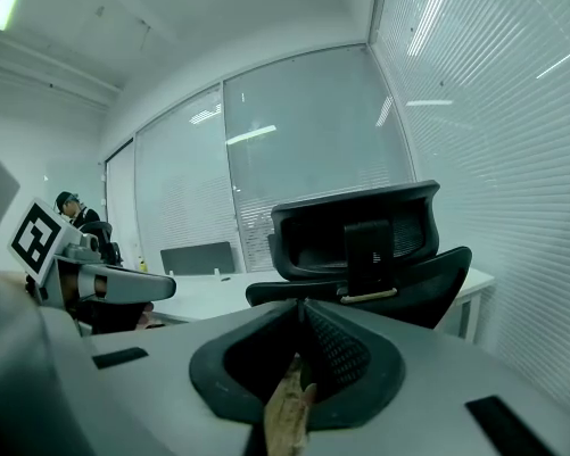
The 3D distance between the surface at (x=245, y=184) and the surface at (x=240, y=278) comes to 645 mm.
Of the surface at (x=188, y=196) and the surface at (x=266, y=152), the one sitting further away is the surface at (x=188, y=196).
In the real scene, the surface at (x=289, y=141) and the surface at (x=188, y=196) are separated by 933 mm, point to point.
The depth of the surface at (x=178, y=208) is 1374 mm.
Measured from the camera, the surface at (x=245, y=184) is 1188 mm away.
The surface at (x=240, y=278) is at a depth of 1135 mm.
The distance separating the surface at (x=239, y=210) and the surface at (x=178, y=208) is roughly 625 mm.
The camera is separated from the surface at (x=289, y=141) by 1081 mm.
